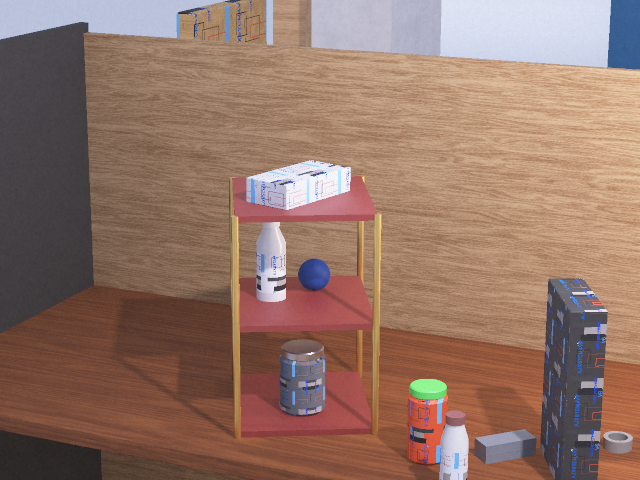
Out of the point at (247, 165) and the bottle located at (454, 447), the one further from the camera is the point at (247, 165).
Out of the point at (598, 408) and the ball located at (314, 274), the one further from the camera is the ball located at (314, 274).
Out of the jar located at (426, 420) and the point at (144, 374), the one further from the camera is the point at (144, 374).
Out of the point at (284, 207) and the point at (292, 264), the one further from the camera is the point at (292, 264).
